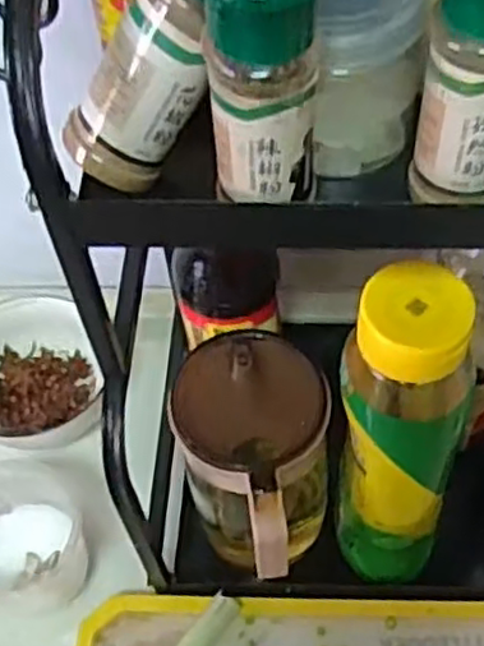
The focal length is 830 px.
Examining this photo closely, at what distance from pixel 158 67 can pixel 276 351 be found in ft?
0.637

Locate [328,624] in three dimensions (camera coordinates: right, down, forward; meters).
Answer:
(0.056, 0.195, 0.513)

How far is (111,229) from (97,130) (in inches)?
2.46

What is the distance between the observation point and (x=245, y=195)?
31.4cm

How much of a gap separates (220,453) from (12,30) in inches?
9.51

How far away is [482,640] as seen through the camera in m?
0.501

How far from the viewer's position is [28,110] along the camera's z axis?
29.5 centimetres

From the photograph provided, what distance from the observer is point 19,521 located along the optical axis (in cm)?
57.0

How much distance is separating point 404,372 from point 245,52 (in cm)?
16.8

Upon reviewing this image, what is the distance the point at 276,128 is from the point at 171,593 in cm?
33.9

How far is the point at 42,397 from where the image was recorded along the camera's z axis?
628 millimetres

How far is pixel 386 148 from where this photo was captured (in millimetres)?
343

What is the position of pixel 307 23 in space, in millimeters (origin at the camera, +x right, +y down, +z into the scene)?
(21, -90, 272)

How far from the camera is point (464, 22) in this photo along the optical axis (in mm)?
275

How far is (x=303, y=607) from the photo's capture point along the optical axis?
20.45 inches

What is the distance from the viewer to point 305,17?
270 millimetres

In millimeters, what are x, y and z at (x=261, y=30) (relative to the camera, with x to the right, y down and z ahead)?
(7, -86, 268)
